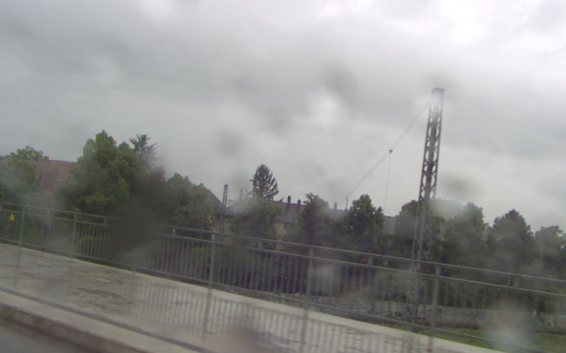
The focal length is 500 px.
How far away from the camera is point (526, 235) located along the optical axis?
7550 cm

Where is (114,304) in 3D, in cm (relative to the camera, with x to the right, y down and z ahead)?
(-256, 187, 754)

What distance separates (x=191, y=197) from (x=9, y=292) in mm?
69018

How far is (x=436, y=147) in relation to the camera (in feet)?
63.8

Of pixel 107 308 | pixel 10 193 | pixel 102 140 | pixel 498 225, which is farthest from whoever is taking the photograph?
pixel 498 225

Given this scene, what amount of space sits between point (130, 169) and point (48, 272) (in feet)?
209

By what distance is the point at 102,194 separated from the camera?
222ft

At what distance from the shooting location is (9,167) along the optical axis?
227 ft

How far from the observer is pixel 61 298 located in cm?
751

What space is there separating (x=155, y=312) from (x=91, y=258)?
6.35 m

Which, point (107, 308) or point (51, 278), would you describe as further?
point (51, 278)

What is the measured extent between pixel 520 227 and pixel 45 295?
82.3m

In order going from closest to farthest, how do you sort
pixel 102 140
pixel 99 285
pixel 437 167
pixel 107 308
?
pixel 107 308 < pixel 99 285 < pixel 437 167 < pixel 102 140

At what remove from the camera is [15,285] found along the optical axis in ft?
26.9

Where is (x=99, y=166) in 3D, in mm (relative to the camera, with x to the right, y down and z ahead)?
(-24744, -1278, 69040)

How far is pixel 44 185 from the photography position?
78.2 meters

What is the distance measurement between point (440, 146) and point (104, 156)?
58.7m

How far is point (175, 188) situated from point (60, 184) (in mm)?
15504

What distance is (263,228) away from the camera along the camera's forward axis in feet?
247

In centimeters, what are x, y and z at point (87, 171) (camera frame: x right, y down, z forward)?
(-2605, -61, 6831)

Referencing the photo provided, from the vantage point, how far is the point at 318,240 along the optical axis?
64742 millimetres

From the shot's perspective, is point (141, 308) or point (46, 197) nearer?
point (141, 308)

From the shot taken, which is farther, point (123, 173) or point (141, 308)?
point (123, 173)
